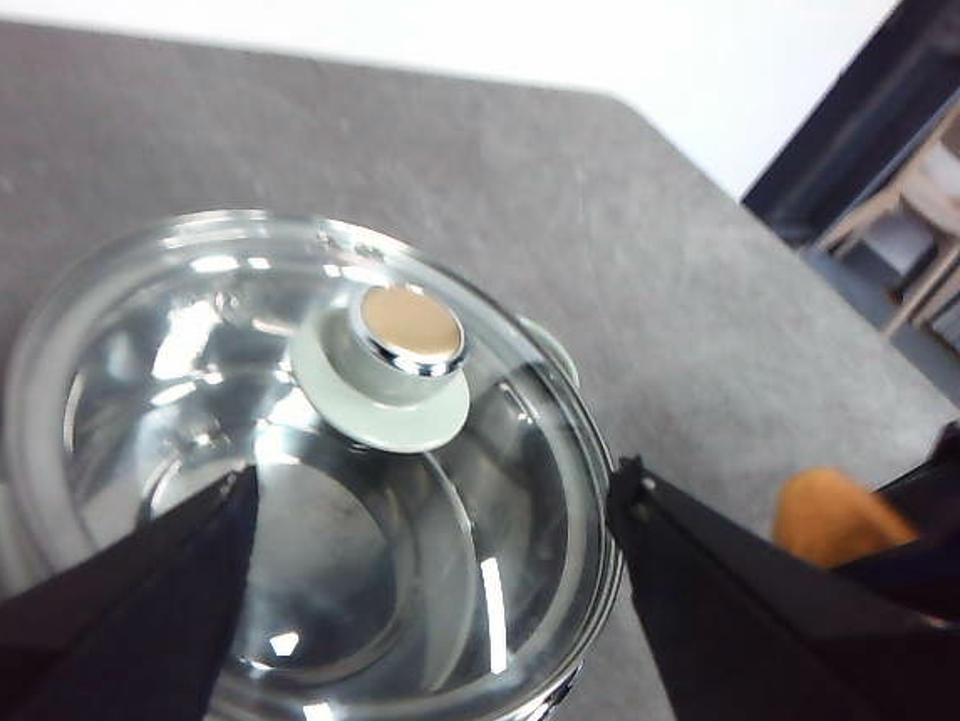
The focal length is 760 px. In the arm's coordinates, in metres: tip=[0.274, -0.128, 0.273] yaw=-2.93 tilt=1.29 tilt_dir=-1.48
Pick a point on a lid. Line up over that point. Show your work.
Lid: at (315, 451)
Spot straight below the gripper: below the image
Gap right in the image ~ 0.017 m
Gap up in the image ~ 0.207 m
Image right, in the arm's axes = (cos(yaw), sin(yaw)) = (cos(-2.93), sin(-2.93)) = (-0.978, -0.210)
Image up, in the arm's axes = (-sin(yaw), cos(yaw)) = (0.210, -0.978)
Move = gap right * image right + gap up * image up = 0.017 * (-0.978, -0.210) + 0.207 * (0.210, -0.978) = (0.027, -0.206) m
Target = tip + move = (0.274, -0.128) + (0.027, -0.206) = (0.301, -0.334) m
Distance to move = sqrt(0.027**2 + (-0.206)**2) = 0.208 m
Lined up before the move (within 0.02 m)? 0.208 >= 0.02, so no
